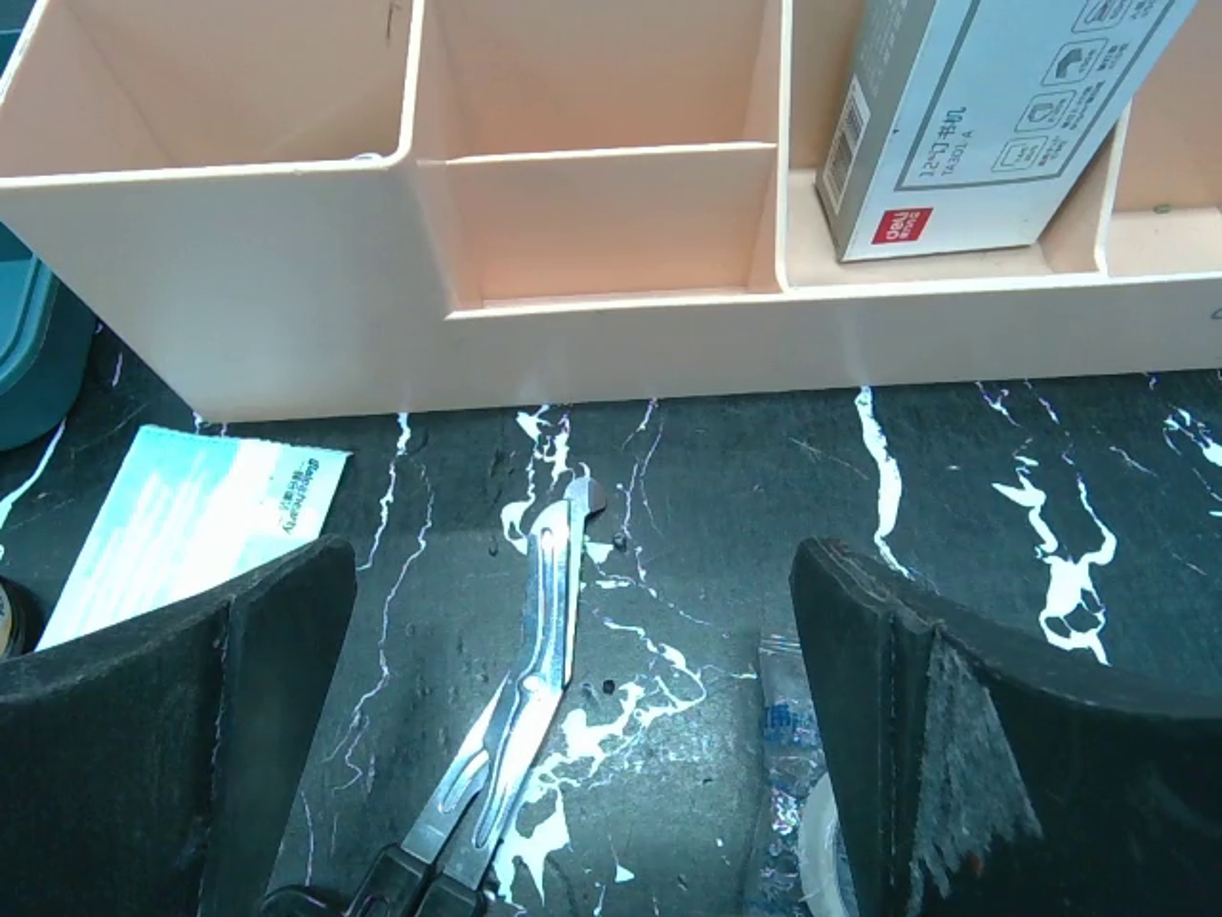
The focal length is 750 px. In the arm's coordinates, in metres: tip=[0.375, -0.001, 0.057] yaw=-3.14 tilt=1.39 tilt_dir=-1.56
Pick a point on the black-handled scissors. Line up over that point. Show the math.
Black-handled scissors: pixel (413, 879)
Going straight down, the gripper lands at: (583, 617)
Offset right in the picture: about -0.036 m
Offset up in the picture: about -0.057 m
Picture right, in the arm's axes = (cos(yaw), sin(yaw)) = (cos(-3.14), sin(-3.14)) = (-1.000, -0.002)
Picture up, in the arm's axes = (-sin(yaw), cos(yaw)) = (0.002, -1.000)
Move = offset right * picture right + offset up * picture up = -0.036 * (-1.000, -0.002) + (-0.057) * (0.002, -1.000) = (0.036, 0.057) m
Goal = tip + move = (0.375, -0.001) + (0.036, 0.057) = (0.411, 0.056) m
Distance to move = sqrt(0.036^2 + 0.057^2) = 0.067 m
Lined up before moving (within 0.02 m)? 0.067 >= 0.02, so no
